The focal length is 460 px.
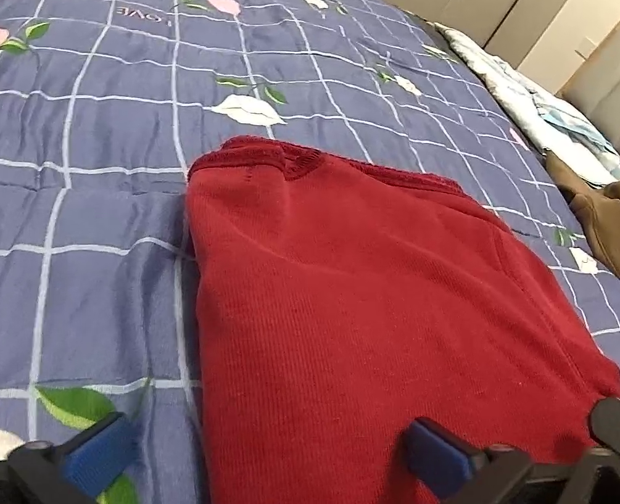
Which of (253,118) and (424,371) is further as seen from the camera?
(253,118)

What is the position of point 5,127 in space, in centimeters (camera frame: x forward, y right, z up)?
(20.8, -16.7, 7.6)

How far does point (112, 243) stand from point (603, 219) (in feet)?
1.72

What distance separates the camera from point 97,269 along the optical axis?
177 millimetres

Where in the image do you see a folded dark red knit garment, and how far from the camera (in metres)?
(365, 316), 0.176 metres

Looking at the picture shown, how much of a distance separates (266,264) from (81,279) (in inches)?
3.04

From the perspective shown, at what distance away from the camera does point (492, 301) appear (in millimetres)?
208

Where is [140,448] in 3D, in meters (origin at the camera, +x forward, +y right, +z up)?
(0.136, -0.057, -0.065)

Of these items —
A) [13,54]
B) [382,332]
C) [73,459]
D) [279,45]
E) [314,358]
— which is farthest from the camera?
[279,45]

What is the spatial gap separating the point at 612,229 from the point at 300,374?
489mm

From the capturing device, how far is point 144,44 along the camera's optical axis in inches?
13.24

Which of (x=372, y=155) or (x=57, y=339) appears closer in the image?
(x=57, y=339)

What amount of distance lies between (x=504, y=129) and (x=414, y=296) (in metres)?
0.45

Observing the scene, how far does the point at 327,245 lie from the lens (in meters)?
0.20

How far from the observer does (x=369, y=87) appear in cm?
43.2

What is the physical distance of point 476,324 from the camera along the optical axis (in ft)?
0.65

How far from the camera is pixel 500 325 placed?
203 millimetres

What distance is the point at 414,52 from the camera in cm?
62.4
